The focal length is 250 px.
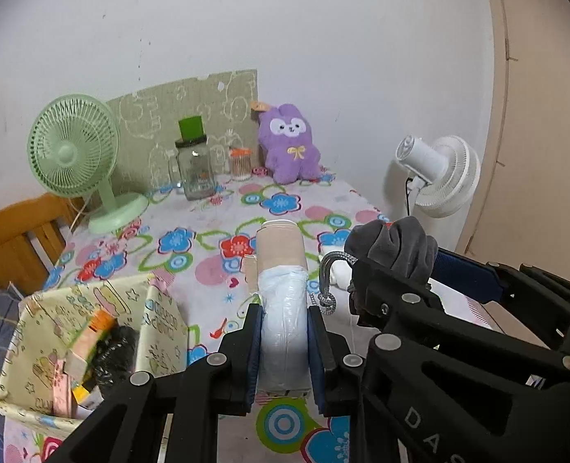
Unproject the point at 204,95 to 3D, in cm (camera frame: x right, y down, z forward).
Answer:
(-20.4, -35.3, 56.1)

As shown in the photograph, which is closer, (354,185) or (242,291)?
(242,291)

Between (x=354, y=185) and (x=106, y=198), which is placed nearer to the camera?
(x=106, y=198)

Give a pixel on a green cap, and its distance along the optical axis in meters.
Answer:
(191, 128), 0.480 meters

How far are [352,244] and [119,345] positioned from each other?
0.236 meters

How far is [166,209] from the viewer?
0.536 metres

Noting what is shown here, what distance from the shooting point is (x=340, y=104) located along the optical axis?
0.676 m

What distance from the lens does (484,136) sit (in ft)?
2.954

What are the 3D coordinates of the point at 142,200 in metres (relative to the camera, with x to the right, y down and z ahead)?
(-0.355, -0.081, 0.555)

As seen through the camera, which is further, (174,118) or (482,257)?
(482,257)

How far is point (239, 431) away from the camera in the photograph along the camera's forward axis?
175 millimetres

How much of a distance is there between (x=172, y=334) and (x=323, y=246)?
23.4 centimetres

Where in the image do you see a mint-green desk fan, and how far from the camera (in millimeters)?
(73, 156), 330 millimeters

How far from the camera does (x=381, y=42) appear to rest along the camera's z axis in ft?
1.916

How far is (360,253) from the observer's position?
135 mm

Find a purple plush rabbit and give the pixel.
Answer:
(290, 144)

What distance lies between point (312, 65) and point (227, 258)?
1.871 feet

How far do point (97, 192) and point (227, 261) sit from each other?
20.72 inches

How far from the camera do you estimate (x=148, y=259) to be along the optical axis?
1.276ft

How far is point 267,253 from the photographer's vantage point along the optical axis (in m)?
0.134

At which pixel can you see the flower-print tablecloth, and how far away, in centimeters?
[213, 222], 47.2 centimeters
